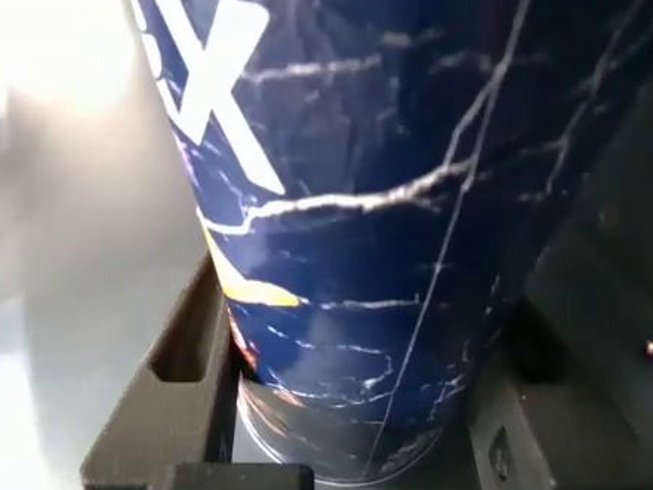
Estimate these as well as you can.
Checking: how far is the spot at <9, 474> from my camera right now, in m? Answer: 0.141
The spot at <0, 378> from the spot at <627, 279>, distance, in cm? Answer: 19.0
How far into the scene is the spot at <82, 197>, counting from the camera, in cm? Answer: 20.9
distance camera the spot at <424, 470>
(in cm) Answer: 13.4
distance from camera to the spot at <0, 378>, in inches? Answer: 6.3
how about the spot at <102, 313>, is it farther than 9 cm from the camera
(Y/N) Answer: Y.
